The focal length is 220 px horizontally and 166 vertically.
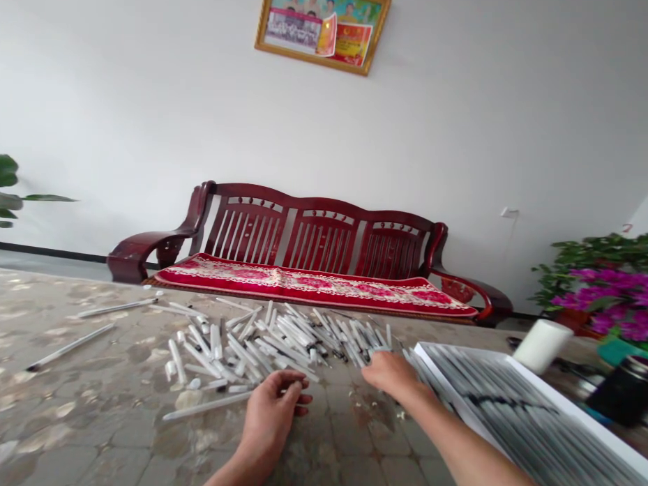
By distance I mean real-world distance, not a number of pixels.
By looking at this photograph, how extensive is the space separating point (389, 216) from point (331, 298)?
919 mm

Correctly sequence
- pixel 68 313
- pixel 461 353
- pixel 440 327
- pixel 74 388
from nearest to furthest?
pixel 74 388, pixel 68 313, pixel 461 353, pixel 440 327

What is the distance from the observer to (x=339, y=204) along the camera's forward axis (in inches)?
59.19

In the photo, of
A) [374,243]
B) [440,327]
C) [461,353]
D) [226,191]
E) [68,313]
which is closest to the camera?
[68,313]

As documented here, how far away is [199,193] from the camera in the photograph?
1264mm

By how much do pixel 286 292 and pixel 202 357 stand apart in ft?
1.883

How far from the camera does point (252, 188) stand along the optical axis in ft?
4.598

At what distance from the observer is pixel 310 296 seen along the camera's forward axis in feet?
3.257

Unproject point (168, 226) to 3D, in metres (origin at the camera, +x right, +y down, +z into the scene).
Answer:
(-1.046, -0.147, 1.395)

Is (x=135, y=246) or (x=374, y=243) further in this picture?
(x=374, y=243)

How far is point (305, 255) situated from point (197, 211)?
77.2 centimetres

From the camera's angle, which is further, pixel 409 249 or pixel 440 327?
pixel 409 249

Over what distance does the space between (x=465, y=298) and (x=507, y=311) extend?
0.214 metres

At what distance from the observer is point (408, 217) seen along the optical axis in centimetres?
164.8

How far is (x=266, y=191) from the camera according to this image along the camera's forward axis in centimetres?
140.1

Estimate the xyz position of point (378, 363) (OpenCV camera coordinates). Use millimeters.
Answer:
(97, 294, 424)

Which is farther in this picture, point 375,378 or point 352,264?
point 352,264

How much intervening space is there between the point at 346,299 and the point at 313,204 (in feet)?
2.725

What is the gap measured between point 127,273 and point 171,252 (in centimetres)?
29.2

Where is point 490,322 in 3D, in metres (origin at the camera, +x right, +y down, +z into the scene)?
(0.822, 0.525, 1.179)

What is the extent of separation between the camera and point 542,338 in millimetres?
602

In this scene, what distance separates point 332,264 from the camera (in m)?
1.513

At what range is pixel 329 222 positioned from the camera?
1.485 m
